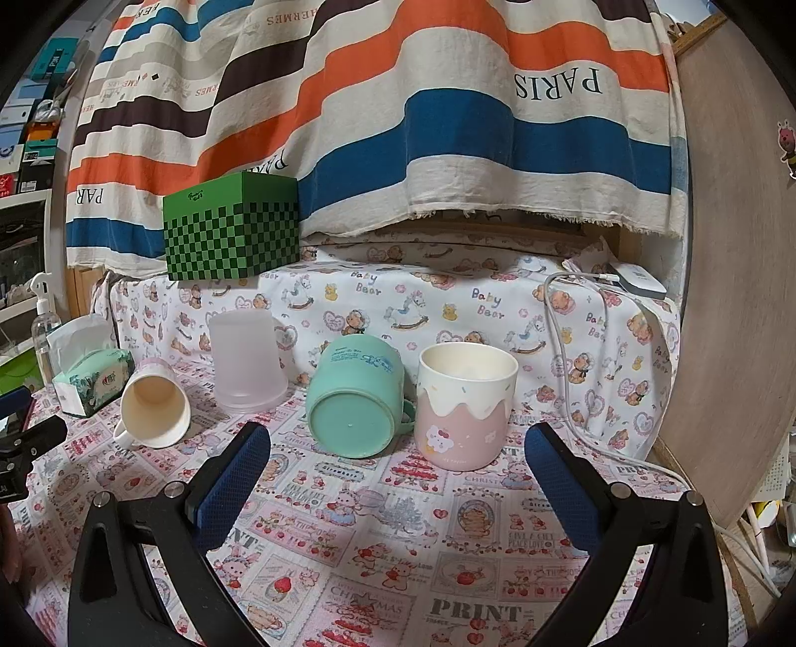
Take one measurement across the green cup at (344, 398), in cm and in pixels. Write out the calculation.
Real size ≈ 8.6 cm
Opposite edges: (306, 409), (403, 383)
Size in the image = √((403 - 306)² + (409 - 383)²) = 100 px
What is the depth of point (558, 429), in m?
0.292
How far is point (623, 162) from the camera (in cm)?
22.1
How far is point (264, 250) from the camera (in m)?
0.359
